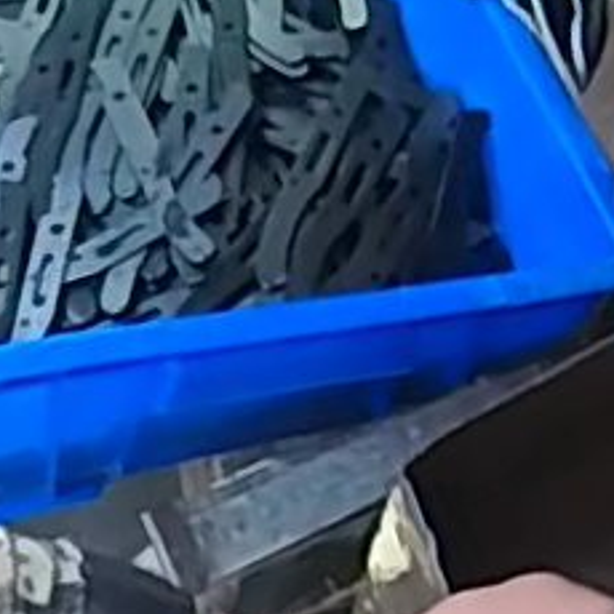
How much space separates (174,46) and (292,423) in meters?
0.189

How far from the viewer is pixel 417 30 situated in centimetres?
73.7

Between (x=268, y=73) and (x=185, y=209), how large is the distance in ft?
0.308

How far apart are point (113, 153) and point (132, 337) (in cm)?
15.5

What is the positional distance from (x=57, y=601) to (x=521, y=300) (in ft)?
0.988

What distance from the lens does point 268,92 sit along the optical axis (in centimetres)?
71.1

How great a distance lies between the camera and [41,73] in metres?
0.702

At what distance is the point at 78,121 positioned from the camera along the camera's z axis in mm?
689

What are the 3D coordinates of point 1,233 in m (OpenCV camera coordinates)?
(-0.137, -0.033, 0.656)

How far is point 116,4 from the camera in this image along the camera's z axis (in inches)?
28.45

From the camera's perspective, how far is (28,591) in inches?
13.14

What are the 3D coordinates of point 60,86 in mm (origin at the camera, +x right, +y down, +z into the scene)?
(-118, -105, 698)

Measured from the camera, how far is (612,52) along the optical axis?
0.596 m

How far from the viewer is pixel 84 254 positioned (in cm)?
65.9

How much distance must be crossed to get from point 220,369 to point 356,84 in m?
0.198

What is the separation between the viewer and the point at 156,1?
72.5 centimetres

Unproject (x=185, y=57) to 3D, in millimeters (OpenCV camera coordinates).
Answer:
(-58, -120, 709)

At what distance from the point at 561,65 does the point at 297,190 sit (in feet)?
0.423
